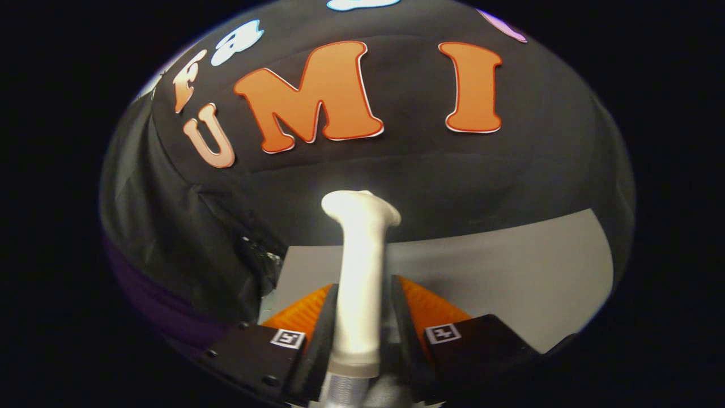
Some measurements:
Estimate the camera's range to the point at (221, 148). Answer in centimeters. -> 47.7 centimeters.
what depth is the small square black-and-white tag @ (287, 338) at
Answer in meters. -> 0.055 meters.
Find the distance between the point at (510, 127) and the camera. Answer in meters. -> 0.352 meters.
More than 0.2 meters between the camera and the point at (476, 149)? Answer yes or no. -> Yes.
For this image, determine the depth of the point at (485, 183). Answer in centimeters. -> 52.7 centimeters.
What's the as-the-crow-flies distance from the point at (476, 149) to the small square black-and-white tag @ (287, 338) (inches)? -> 22.9 inches.
